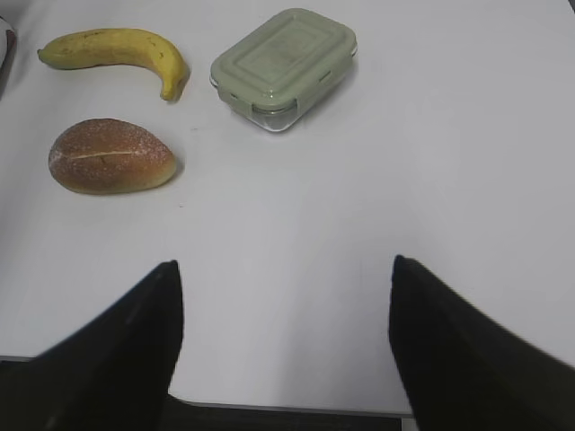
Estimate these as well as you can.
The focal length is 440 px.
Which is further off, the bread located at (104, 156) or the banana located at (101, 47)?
the banana

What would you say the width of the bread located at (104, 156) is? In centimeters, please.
6.6 centimeters

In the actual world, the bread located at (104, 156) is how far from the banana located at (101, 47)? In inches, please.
8.0 inches

